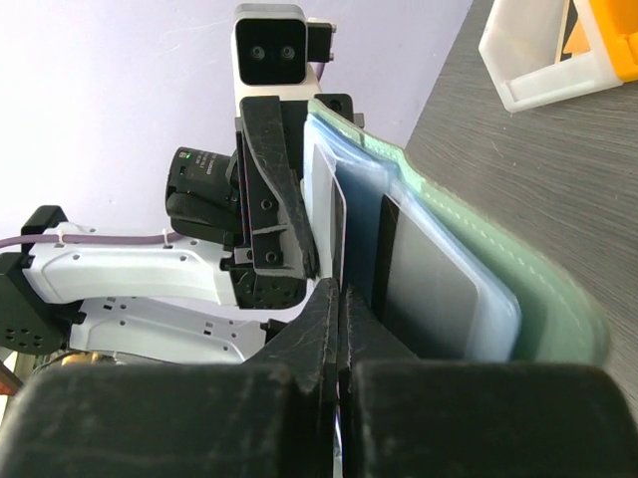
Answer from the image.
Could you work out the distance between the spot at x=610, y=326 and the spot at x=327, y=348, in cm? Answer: 25.6 centimeters
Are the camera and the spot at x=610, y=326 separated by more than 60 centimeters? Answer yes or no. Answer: No
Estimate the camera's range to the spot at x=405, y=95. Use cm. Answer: 72.6 centimeters
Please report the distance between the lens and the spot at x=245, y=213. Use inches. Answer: 10.5 inches
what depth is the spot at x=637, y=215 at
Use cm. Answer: 26.6 centimeters
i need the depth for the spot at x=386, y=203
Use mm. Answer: 125 millimeters
